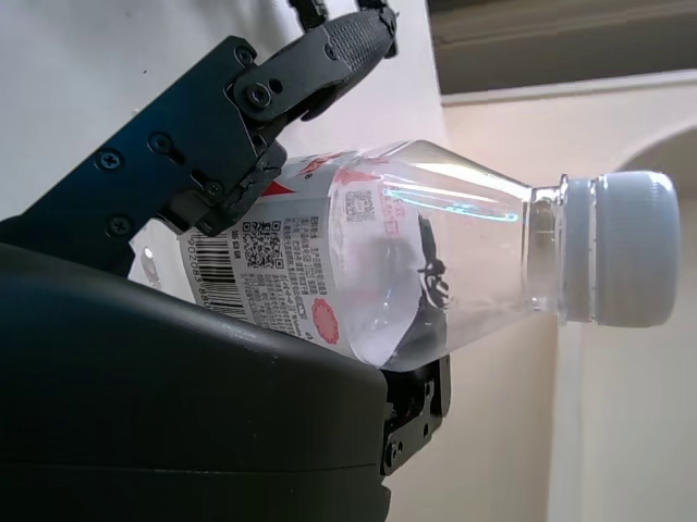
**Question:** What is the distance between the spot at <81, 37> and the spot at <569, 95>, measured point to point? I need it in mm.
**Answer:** 970 mm

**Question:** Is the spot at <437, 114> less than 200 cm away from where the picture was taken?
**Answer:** yes

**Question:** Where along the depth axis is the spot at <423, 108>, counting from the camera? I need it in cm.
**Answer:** 78.1 cm

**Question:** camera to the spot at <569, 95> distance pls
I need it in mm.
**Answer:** 940 mm

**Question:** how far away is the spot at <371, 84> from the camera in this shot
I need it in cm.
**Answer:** 57.9 cm

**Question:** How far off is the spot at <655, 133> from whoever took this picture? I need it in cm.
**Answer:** 79.0 cm

